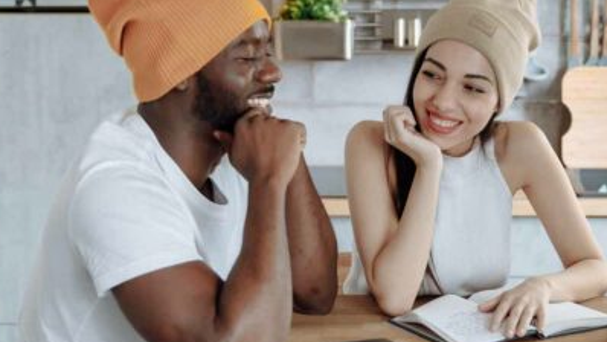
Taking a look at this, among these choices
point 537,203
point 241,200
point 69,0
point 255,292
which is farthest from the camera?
point 69,0

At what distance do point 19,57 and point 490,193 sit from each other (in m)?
1.70

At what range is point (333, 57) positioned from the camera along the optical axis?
3705 millimetres

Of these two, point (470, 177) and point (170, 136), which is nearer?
point (170, 136)

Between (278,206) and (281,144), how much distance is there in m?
0.10

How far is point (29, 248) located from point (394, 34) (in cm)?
124

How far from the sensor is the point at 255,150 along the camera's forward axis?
1.81m

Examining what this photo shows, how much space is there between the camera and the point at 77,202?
1.73 m

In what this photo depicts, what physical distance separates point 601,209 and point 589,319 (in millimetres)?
1400

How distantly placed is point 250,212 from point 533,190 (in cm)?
88

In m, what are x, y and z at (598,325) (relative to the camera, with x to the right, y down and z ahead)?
(0.47, 0.24, 1.97)

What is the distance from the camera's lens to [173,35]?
5.93ft

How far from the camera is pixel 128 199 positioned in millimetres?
1705

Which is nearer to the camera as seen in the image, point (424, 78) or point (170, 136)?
point (170, 136)

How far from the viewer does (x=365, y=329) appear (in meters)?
2.01

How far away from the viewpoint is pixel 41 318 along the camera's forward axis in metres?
1.81

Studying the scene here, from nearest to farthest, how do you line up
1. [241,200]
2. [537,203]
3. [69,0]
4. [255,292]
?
1. [255,292]
2. [241,200]
3. [537,203]
4. [69,0]

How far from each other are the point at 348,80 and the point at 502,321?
2.18 m

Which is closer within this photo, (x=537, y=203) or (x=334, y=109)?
(x=537, y=203)

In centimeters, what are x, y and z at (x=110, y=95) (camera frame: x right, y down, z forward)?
(-55, -21, 365)

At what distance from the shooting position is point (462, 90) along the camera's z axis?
7.86 feet

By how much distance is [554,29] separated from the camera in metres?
3.97

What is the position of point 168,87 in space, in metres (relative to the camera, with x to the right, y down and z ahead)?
(-0.19, -0.12, 1.82)
